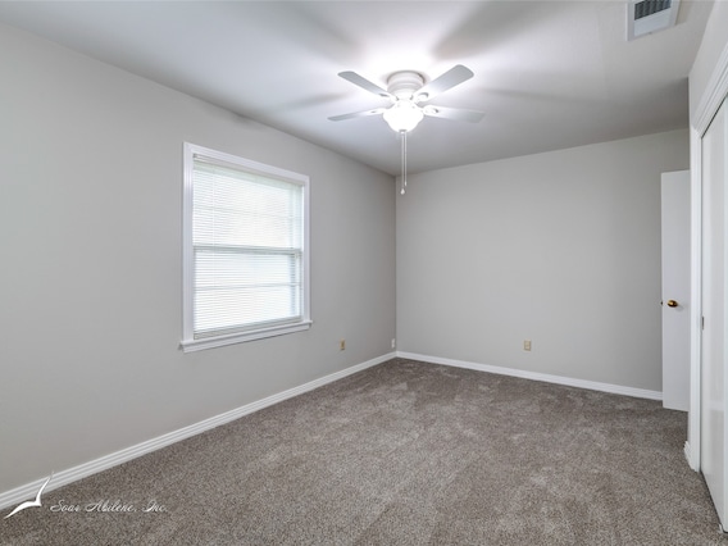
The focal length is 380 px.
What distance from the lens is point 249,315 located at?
3.35m

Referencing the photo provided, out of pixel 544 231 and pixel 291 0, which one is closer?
pixel 291 0

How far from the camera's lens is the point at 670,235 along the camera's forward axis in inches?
126

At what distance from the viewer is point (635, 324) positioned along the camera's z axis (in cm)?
371

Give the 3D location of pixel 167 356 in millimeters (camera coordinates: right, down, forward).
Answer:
(-1421, 606, 2733)

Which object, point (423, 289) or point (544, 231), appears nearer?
point (544, 231)

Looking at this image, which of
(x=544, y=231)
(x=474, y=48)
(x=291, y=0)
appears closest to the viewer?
(x=291, y=0)

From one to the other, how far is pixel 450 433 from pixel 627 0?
280cm

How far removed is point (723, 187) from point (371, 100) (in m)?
2.20

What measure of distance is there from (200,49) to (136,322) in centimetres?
178

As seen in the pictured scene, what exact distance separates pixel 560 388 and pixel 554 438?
1.31 metres

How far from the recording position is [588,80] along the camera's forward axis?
101 inches

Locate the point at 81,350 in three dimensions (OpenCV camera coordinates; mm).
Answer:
(-1720, 472, 2308)

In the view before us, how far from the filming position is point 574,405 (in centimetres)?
340

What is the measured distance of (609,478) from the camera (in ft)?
7.26

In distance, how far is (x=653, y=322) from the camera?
3.62 meters

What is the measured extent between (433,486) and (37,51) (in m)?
3.33

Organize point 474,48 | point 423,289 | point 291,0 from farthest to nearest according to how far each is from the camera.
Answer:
point 423,289 → point 474,48 → point 291,0

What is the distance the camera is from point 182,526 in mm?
1849

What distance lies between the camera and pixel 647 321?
3646mm

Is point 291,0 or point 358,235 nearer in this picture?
point 291,0

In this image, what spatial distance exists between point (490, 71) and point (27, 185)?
2.83 meters

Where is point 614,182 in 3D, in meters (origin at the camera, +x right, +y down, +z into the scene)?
(2.53, -0.91, 3.79)
